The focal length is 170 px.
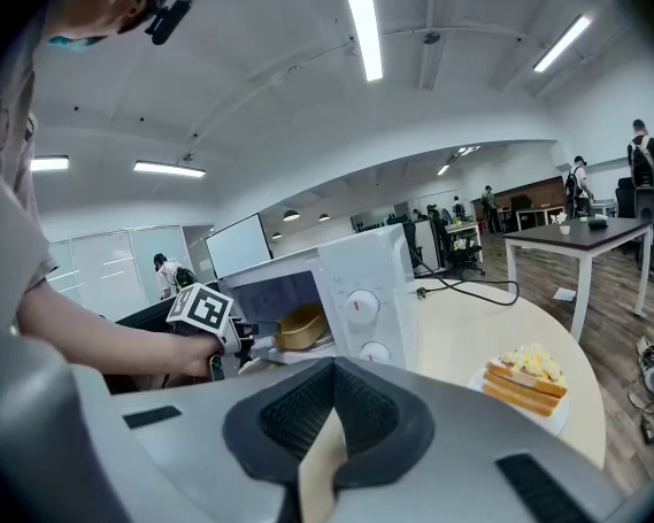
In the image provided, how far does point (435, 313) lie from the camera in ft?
1.34

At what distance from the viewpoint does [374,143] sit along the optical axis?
2516 millimetres

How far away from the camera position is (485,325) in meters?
0.28

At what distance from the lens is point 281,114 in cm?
253.1

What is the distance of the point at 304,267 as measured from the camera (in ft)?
0.86

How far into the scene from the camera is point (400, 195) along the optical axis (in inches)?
156.56

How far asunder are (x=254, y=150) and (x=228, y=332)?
389.8 cm

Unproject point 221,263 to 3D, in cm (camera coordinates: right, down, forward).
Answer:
(-167.0, 2.6, 253.9)

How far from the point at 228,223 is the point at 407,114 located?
411.7 centimetres

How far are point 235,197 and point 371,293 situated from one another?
409.4cm

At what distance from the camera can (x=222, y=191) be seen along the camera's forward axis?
3495 millimetres

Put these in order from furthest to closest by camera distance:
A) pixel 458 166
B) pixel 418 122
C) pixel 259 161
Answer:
pixel 458 166 → pixel 259 161 → pixel 418 122

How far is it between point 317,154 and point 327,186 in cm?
60.1

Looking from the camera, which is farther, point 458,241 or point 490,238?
point 490,238

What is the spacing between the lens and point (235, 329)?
0.808 feet

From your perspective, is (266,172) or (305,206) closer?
(266,172)

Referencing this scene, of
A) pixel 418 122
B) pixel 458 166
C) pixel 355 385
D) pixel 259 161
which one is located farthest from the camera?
pixel 458 166

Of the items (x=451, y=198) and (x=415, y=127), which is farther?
(x=451, y=198)

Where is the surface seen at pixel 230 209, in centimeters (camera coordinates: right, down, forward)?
(-213.2, -114.6, 353.6)

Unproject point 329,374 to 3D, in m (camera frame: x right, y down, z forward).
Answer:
(0.001, 0.068, 0.094)

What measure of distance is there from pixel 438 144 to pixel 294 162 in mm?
2499

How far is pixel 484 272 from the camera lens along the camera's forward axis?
2.15 meters

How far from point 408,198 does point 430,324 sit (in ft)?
14.30
